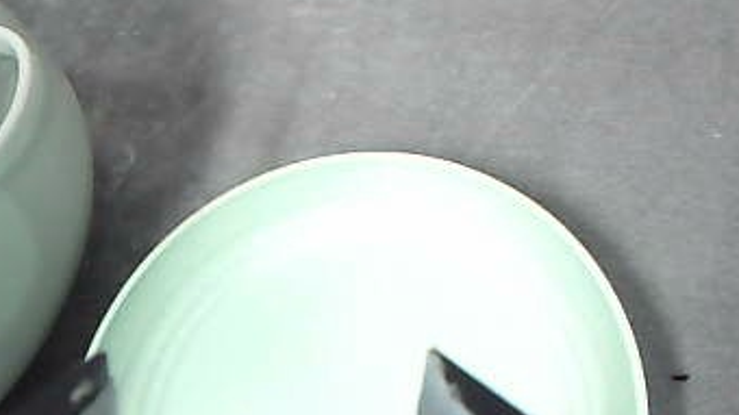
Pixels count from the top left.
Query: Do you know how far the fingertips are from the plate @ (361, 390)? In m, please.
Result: Approximately 0.224 m.
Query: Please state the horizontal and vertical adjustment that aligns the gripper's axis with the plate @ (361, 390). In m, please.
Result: 0.034 m right / 0.122 m down.
